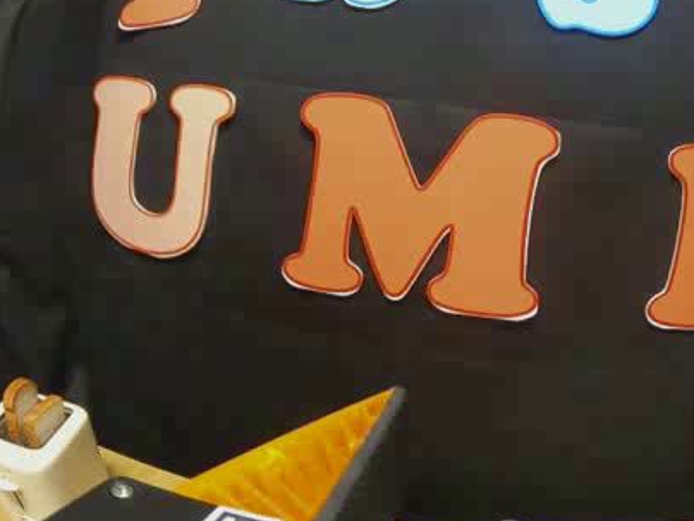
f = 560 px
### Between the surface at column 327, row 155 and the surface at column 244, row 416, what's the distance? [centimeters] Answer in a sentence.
In the real scene, the surface at column 327, row 155 and the surface at column 244, row 416 are separated by 48cm, point to point.

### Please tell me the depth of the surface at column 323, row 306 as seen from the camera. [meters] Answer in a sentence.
Relative to the camera, the surface at column 323, row 306 sits at a depth of 0.79m.

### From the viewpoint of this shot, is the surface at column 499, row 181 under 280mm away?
nope

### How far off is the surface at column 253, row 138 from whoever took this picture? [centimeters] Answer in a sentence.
The camera sees the surface at column 253, row 138 at a depth of 78cm.

